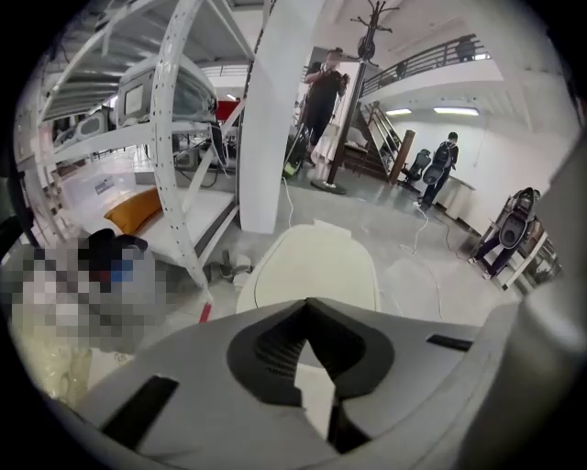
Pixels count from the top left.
Q1. Where along the depth axis is the point at (x=411, y=202), counting from the camera? Roughly is fine.
A1. 60 inches

Q2. In three-dimensional space, how far apart are the point at (x=262, y=153) and the point at (x=411, y=202)? Roughly is fine.
A2. 74 inches

Q3. How much farther than the point at (x=281, y=119) is the point at (x=416, y=293) from the camera? Roughly is fine.
A3. 6 inches

Q4. Next: the point at (x=262, y=153) or the point at (x=345, y=218), which is closer to the camera?
A4. The point at (x=262, y=153)

Q5. How far into the scene is the point at (x=350, y=184), counting from the camera? Roughly is fine.
A5. 48 inches

Q6. the camera and the point at (x=406, y=177) more than 200 inches apart?
A6. No

